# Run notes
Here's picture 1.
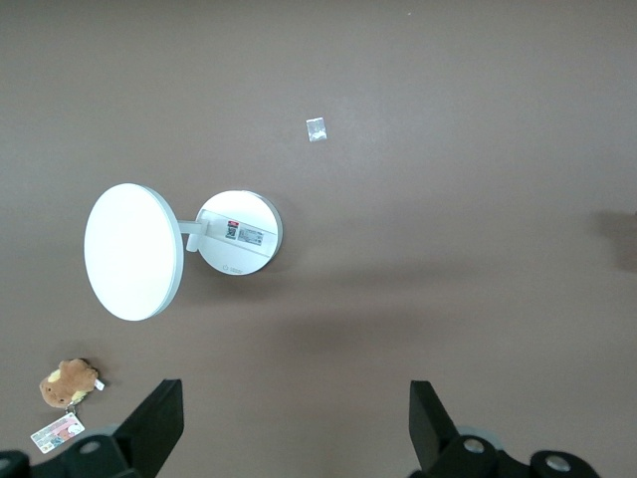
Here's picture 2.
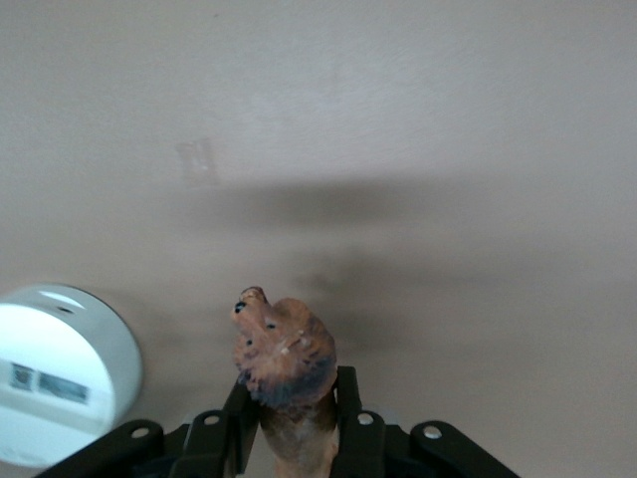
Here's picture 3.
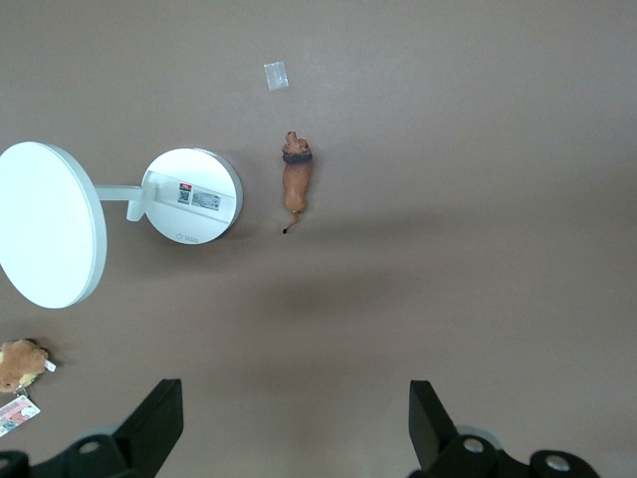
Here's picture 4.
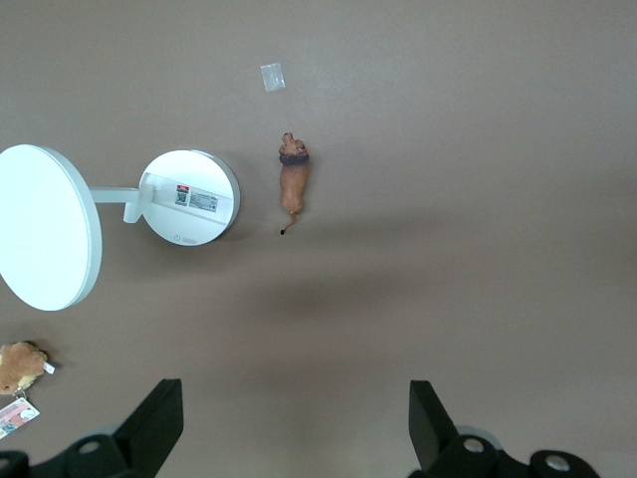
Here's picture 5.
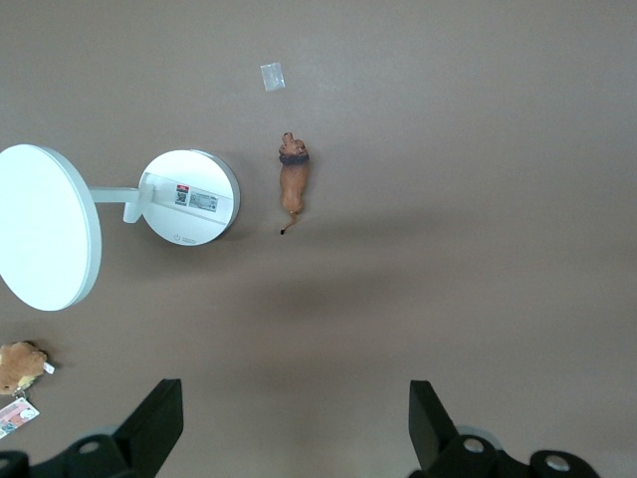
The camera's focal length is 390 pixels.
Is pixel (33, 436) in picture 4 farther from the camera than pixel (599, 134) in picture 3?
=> yes
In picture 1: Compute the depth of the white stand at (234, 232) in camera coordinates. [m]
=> 0.533 metres
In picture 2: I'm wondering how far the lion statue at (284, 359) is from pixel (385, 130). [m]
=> 0.165 metres
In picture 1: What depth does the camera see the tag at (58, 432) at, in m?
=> 0.621 metres
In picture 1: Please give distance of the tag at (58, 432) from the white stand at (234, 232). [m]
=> 0.454 metres
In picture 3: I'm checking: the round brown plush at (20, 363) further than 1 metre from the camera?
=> no
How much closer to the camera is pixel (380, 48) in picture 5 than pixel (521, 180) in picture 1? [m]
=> 0.071 metres
